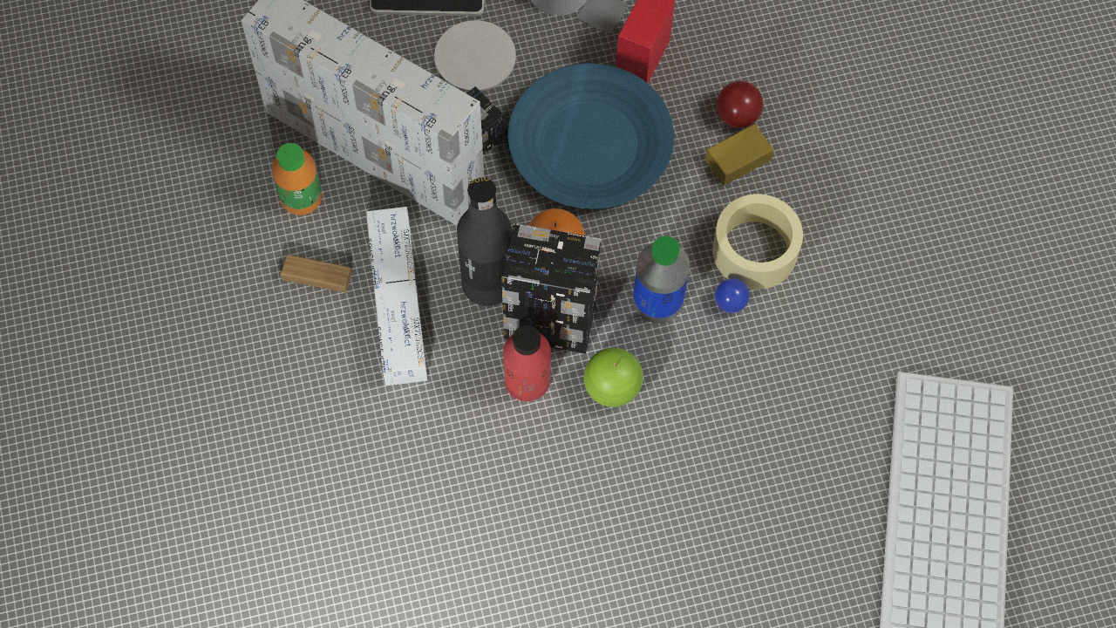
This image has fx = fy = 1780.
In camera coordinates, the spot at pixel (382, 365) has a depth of 2.0 metres.
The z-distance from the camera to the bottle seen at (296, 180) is 2.0 metres.
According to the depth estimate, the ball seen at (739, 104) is 2.1 metres from the camera.
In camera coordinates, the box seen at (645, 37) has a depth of 2.1 metres.
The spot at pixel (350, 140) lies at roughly 2.1 metres from the camera.
